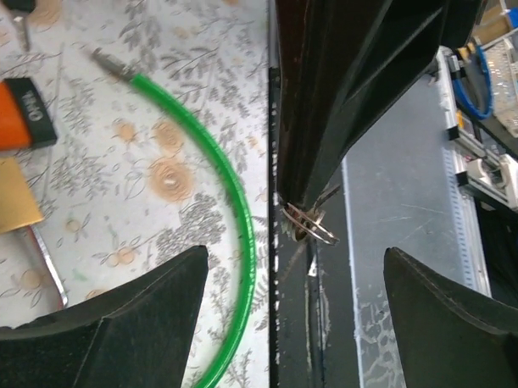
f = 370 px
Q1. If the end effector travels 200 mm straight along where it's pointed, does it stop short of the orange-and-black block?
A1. No.

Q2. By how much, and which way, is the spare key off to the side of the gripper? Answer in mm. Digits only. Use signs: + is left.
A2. 207

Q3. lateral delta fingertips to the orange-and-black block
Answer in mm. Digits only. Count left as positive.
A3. 187

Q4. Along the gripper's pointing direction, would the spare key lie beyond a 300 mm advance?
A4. No.

